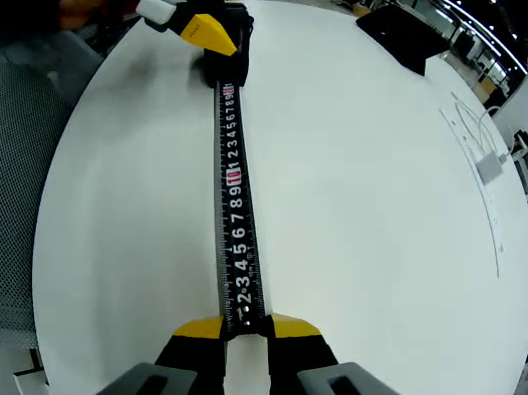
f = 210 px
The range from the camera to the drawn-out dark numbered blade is 121 mm.
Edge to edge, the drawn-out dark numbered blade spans 23 mm.
